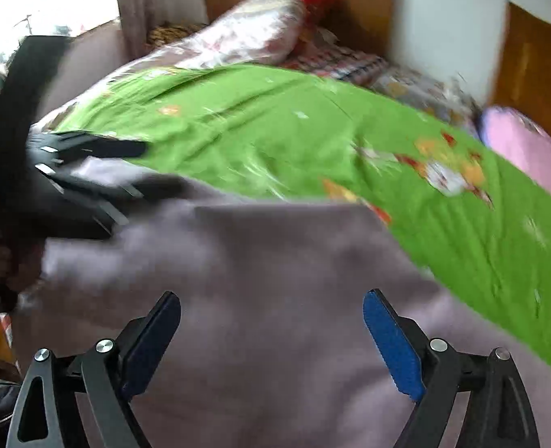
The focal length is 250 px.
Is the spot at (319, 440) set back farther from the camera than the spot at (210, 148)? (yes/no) no
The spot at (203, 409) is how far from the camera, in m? Estimated at 0.103 m.
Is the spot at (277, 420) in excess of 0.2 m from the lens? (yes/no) no
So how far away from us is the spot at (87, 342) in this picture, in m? Maybe 0.123 m.
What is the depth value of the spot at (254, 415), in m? Approximately 0.102 m.
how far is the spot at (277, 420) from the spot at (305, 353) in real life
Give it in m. It comes to 0.041 m.
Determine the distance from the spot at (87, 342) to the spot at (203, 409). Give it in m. Best guess: 0.095 m.
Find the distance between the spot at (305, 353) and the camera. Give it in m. Close to 0.121 m.
